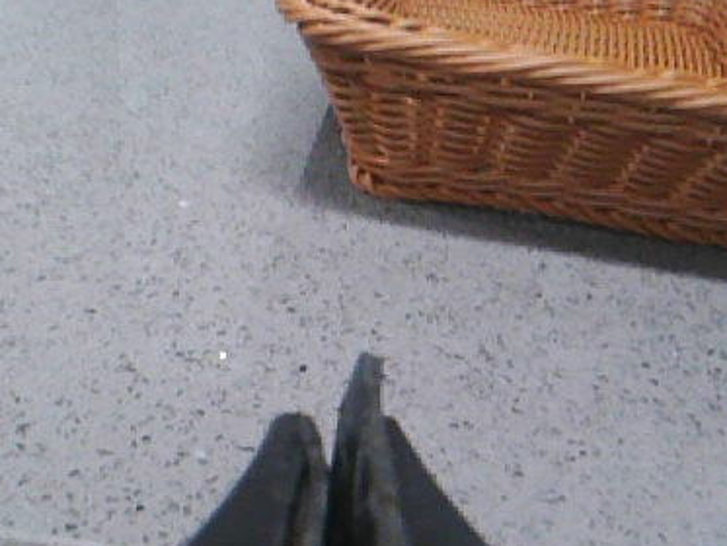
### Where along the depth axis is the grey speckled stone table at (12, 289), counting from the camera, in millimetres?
About 258 millimetres.

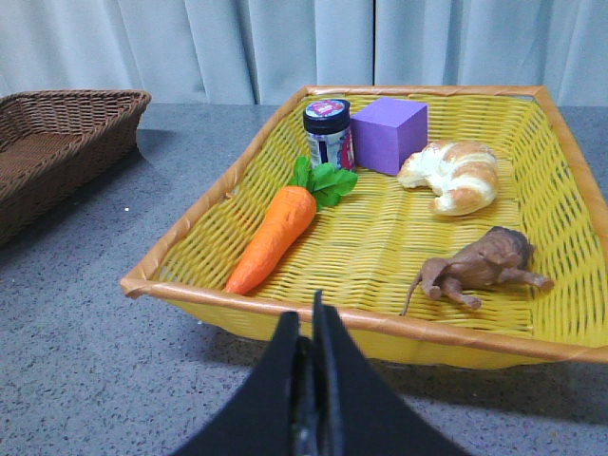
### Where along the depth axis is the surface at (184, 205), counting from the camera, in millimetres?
About 508 millimetres.

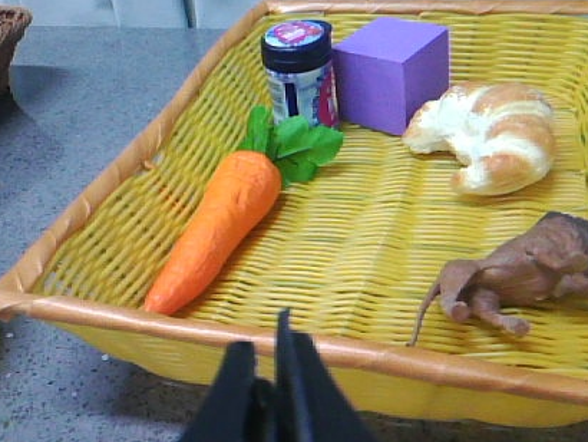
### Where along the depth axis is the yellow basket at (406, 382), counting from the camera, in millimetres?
About 262 millimetres.

